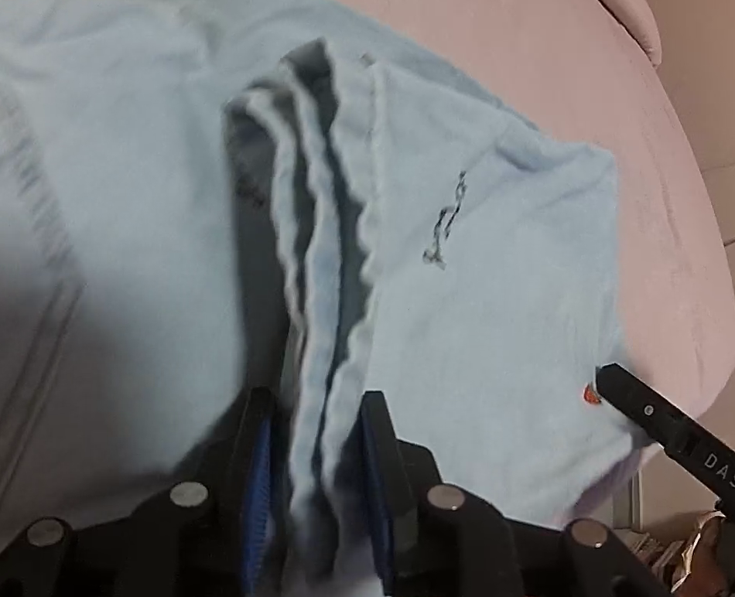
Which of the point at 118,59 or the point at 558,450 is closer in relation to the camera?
the point at 118,59

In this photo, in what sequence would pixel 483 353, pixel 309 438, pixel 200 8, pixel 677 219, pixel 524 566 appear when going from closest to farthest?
1. pixel 524 566
2. pixel 309 438
3. pixel 200 8
4. pixel 483 353
5. pixel 677 219

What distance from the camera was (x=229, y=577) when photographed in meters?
0.06

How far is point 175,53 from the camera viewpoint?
0.378 feet

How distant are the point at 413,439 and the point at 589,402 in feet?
0.38

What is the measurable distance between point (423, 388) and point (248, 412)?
5.9 cm

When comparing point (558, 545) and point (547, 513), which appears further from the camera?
point (547, 513)

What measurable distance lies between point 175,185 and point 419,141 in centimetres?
7.4

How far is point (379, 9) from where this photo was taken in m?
0.19

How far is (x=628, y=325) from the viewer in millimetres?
260

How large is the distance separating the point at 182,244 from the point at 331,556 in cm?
8.4

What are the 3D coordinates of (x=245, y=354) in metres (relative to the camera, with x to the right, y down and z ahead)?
(-0.029, 0.013, 0.109)

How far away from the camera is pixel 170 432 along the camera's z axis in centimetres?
9.3

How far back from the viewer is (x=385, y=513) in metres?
0.07

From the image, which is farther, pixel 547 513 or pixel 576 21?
pixel 576 21

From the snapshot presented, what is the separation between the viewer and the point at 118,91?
0.10 metres

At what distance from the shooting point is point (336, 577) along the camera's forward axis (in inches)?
4.09

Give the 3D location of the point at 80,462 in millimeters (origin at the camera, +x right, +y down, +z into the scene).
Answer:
(-57, 34, 79)

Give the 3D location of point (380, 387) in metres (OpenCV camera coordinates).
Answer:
(0.004, 0.024, 0.128)

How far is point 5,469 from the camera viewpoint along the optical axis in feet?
0.22

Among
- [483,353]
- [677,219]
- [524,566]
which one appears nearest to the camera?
[524,566]

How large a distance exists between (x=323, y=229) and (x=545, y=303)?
0.389 feet

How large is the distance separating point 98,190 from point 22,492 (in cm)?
6.9
